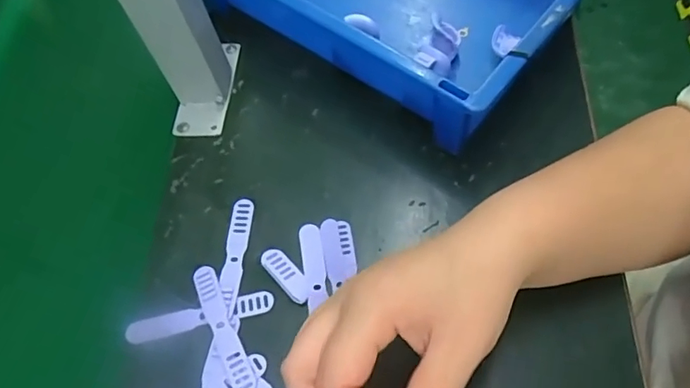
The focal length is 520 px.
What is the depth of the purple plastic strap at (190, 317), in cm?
33.7
